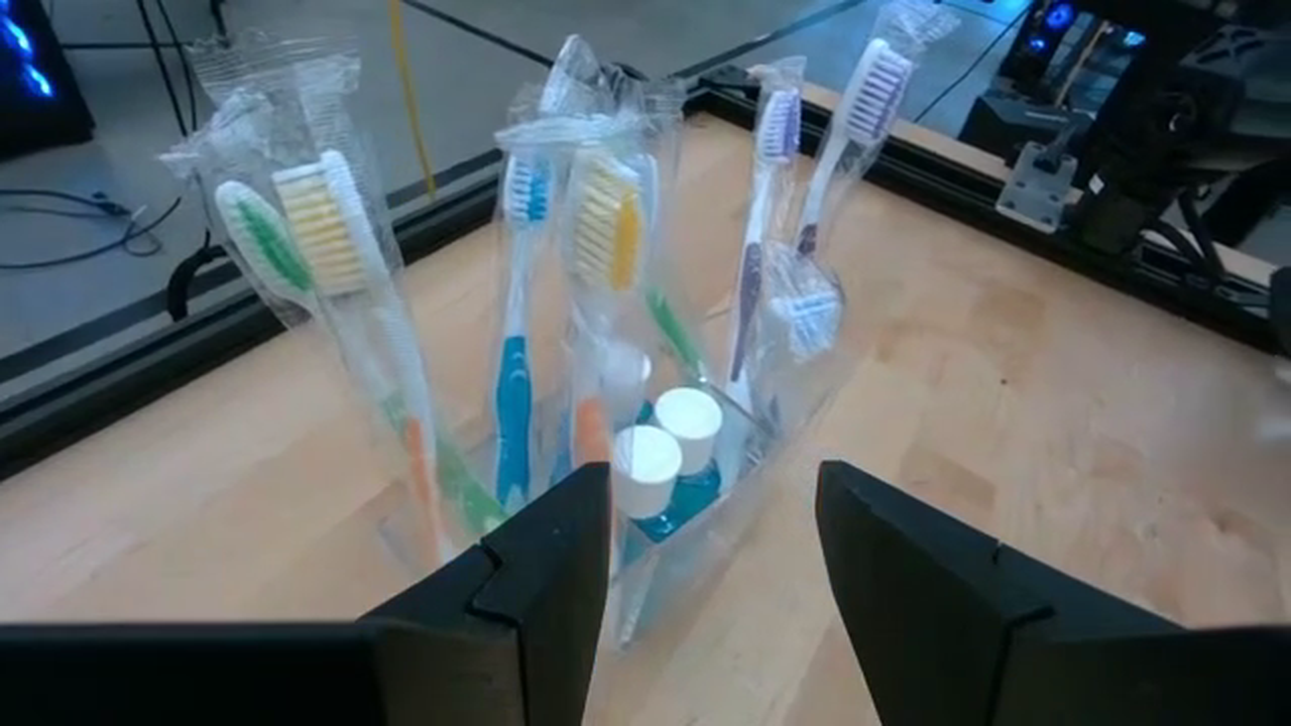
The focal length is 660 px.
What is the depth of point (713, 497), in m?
0.217
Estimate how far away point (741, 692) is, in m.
0.245
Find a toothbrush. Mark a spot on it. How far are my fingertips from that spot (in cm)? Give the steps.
Where the fingertips would meet: at (711, 483), depth ≈ 11.0 cm
Toothbrush: at (527, 190), depth ≈ 19.1 cm
Ahead = object depth − fingertip depth = 19.1 − 11.0 = 8.1 cm
Right of the fingertips ≈ -4.6 cm
Down from the fingertips ≈ -7.1 cm
Distance = √(ahead² + right² + down²) = √(8.1² + (-4.6)² + (-7.1)²) = 11.7 cm
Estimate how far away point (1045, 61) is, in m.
3.125
